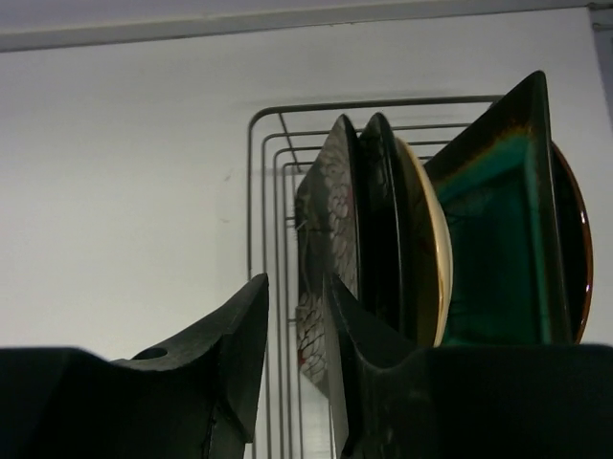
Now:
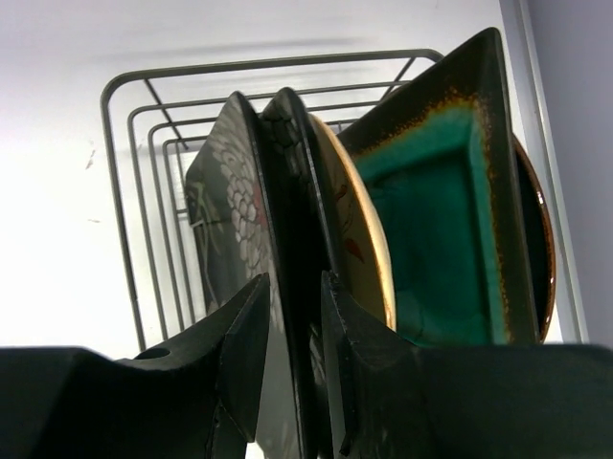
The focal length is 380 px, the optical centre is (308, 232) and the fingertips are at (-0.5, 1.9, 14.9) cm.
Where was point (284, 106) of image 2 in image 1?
[376, 127]
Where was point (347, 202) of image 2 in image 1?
[420, 207]
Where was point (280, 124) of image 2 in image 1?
[372, 142]
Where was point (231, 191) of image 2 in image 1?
[330, 198]
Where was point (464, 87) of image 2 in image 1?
[520, 117]
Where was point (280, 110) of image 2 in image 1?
[373, 130]
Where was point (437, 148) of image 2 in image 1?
[501, 169]
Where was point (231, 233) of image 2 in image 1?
[326, 235]
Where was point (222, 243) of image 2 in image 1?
[319, 245]
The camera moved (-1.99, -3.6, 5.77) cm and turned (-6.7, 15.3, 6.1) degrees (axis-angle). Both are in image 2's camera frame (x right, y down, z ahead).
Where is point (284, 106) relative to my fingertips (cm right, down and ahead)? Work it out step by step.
Same point in image 1: (376, 127)
Lens distortion: small
Without the rotation = (376, 127) rotated by (6.7, -15.3, -6.1) degrees = (260, 77)
Disparity in y = 77 - 106 = -29 px
Pixels from centre = 77 - 232 = -155 px
Depth = (focal length * move down - pixels from centre * move ahead) / disparity = (380 * (-3.6) - (-155) * 5.77) / (-29) = (-1368 - (-894.35)) / (-29) = -473.65 / (-29) = 16.3 cm
Right of the camera = (x - centre x) * depth / focal length = (284 - 308) * 16.3 / 380 = -1.0 cm
Down from the camera = (y - centre y) * depth / focal length = (106 - 232) * 16.3 / 380 = -5.4 cm
From the fingertips = (right, down, depth) - fingertips = (-1.0, -5.4, 16.3) - (-0.5, 1.9, 14.9) = (-0.5, -7.3, 1.4) cm
Would the fingertips close on that exact spot? no
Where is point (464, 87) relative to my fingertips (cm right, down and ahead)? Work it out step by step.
Same point in image 1: (520, 117)
Lens distortion: small
Without the rotation = (520, 117) rotated by (6.7, -15.3, -6.1) degrees = (394, 65)
Disparity in x = 394 - 464 = -70 px
Pixels from centre = 394 - 308 = 86 px
Depth = (focal length * move right - pixels from centre * move ahead) / disparity = (380 * (-1.99) - 86 * 5.77) / (-70) = (-756.2 - 496.22) / (-70) = -1252.42 / (-70) = 17.9 cm
Right of the camera = (x - centre x) * depth / focal length = (464 - 308) * 17.9 / 380 = 7.3 cm
Down from the camera = (y - centre y) * depth / focal length = (87 - 232) * 17.9 / 380 = -6.8 cm
From the fingertips = (right, down, depth) - fingertips = (7.3, -6.8, 17.9) - (-0.5, 1.9, 14.9) = (7.8, -8.7, 3.0) cm
Would the fingertips close on that exact spot? no
